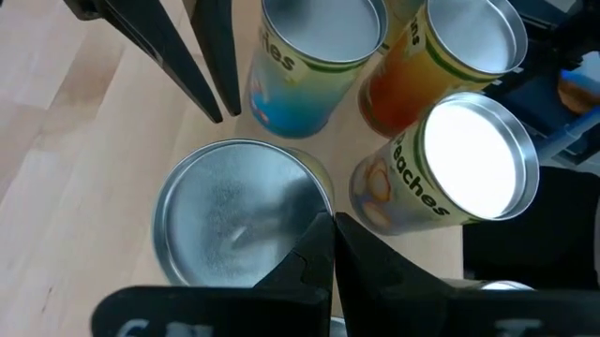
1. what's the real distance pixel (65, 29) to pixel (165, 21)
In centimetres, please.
35.0 cm
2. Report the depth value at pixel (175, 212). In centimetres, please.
12.2 cm
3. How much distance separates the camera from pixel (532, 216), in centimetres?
56.7 cm
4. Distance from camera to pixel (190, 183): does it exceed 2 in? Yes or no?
yes
